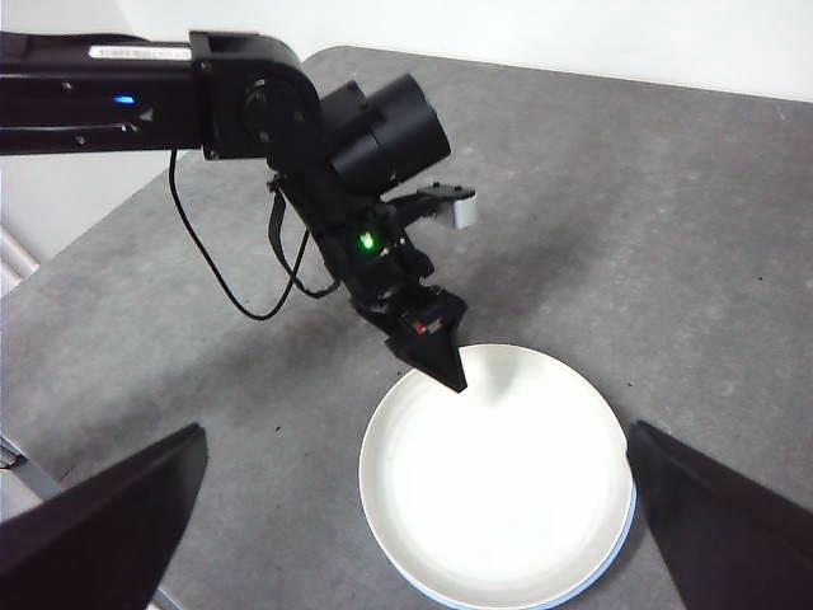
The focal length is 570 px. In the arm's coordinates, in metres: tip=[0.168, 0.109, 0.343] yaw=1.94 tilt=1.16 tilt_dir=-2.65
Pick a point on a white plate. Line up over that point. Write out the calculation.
White plate: pixel (498, 489)
Spot straight below the gripper: below the picture
Gap right in the picture ≈ -0.014 m
Gap up in the picture ≈ 0.143 m
Picture right, in the arm's axes = (cos(yaw), sin(yaw)) = (cos(1.94), sin(1.94)) = (-0.361, 0.933)
Picture up, in the arm's axes = (-sin(yaw), cos(yaw)) = (-0.933, -0.361)
Move = gap right · picture right + gap up · picture up = -0.014 · (-0.361, 0.933) + 0.143 · (-0.933, -0.361) = (-0.128, -0.065) m
Target = tip + move = (0.168, 0.109) + (-0.128, -0.065) = (0.040, 0.044) m
Length of the move = √((-0.128)² + (-0.065)²) = 0.144 m
Lined up to begin with (within 0.02 m)? 0.144 ≥ 0.02, so no
